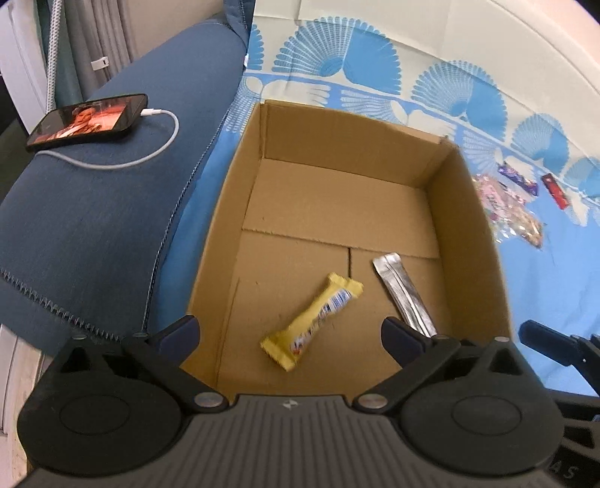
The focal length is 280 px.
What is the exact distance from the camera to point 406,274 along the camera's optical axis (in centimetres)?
32.2

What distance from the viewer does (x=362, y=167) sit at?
392 mm

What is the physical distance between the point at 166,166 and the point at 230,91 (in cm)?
25.6

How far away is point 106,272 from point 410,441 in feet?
0.854

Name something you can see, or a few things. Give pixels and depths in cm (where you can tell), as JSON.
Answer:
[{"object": "yellow snack bar", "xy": [315, 319], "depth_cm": 25.8}, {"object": "silver sachet", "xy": [405, 297], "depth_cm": 30.4}, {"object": "phone", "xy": [86, 120], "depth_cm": 22.3}, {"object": "open cardboard box", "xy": [353, 124], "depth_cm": 33.1}, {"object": "white charging cable", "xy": [168, 143]}]

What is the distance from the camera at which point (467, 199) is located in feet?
0.978

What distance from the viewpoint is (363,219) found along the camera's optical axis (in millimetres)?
364

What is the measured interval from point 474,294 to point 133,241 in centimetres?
36.9

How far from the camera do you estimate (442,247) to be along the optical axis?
343 millimetres

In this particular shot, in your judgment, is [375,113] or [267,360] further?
[375,113]

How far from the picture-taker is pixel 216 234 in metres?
0.228

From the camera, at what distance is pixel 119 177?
0.751 ft

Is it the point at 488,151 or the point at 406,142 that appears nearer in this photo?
the point at 406,142

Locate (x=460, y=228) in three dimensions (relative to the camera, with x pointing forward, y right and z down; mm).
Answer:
(306, 211, -27)

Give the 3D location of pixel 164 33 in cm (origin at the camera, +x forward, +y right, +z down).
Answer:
(62.2, -41.3, -69.9)

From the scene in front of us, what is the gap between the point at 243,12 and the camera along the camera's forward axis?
1.376ft

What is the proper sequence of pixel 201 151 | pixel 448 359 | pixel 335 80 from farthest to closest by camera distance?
pixel 335 80
pixel 201 151
pixel 448 359

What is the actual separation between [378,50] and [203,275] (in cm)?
54.6
